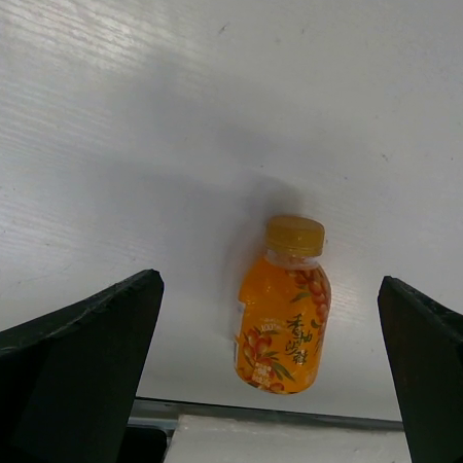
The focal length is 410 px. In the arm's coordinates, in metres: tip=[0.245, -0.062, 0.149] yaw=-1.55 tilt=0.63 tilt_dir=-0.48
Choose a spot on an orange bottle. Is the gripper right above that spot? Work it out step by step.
Orange bottle: pixel (283, 319)
Where the gripper would land: (210, 195)
Gap right in the picture ≈ 0.035 m
Gap up in the picture ≈ -0.074 m
Picture right, in the arm's axes = (cos(yaw), sin(yaw)) = (cos(-1.55), sin(-1.55)) = (0.021, -1.000)
Picture up, in the arm's axes = (-sin(yaw), cos(yaw)) = (1.000, 0.021)
Move = gap right × picture right + gap up × picture up = 0.035 × (0.021, -1.000) + (-0.074) × (1.000, 0.021) = (-0.073, -0.037) m
Target = tip + move = (0.245, -0.062) + (-0.073, -0.037) = (0.172, -0.099) m
Length of the move = √((-0.073)² + (-0.037)²) = 0.082 m
Lined up (within 0.02 m)? 0.082 ≥ 0.02, so no
